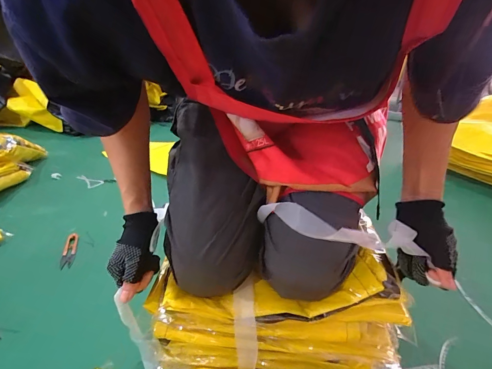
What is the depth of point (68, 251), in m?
0.706
